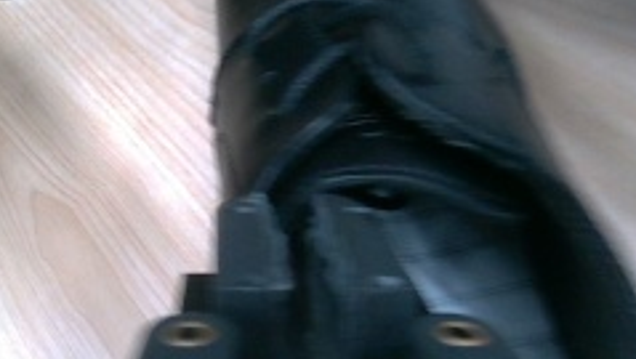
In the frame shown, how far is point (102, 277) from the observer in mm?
226

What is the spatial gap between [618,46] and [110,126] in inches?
8.13

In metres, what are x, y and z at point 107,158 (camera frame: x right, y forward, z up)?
(-0.095, 0.252, 0.010)

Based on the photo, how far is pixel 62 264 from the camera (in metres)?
0.233

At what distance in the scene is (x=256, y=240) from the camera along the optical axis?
9.0 centimetres

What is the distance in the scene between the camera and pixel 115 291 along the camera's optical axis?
22.3cm

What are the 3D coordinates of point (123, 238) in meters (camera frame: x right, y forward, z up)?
(-0.081, 0.233, -0.024)

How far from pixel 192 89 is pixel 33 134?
0.085 m

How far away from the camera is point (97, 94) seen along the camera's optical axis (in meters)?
0.269

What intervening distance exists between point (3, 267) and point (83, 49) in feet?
0.382

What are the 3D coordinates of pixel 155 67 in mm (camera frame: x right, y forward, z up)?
(-77, 268, 53)

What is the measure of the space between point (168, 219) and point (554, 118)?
14.9 centimetres

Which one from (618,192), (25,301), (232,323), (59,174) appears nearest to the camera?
(232,323)

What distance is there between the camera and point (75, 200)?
0.805 ft

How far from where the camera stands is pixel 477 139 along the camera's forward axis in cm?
14.8

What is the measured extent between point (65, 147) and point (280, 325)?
0.711 ft

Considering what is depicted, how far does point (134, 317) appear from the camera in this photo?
0.216m

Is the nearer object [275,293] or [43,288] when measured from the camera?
[275,293]

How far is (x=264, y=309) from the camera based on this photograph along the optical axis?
0.078m

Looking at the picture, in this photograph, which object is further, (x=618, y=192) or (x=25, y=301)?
(x=25, y=301)

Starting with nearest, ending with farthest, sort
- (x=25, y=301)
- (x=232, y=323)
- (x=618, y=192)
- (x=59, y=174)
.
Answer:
1. (x=232, y=323)
2. (x=618, y=192)
3. (x=25, y=301)
4. (x=59, y=174)

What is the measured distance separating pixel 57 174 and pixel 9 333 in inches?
2.93
